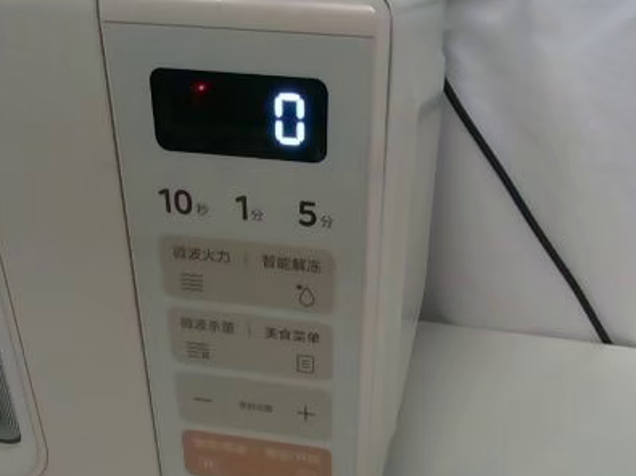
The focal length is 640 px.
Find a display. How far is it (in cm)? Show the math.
Location: (227, 114)
Endpoints: (153, 109), (326, 121)
Size in the image = sqrt((326 - 153)**2 + (121 - 109)**2) = 173 px
Physical size ~ 5.2 cm
Depth = focal length * physical size / size in the image = 640 * 5.2 / 173 = 19.2 cm
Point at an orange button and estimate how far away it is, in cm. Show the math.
Location: (224, 457)
Endpoints: (184, 452), (330, 472)
Size in the image = sqrt((330 - 184)**2 + (472 - 452)**2) = 147 px
Physical size ~ 5.7 cm
Depth = focal length * physical size / size in the image = 640 * 5.7 / 147 = 24.8 cm
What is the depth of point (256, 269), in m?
0.206
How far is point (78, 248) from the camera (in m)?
0.213
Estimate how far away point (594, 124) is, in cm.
43.9
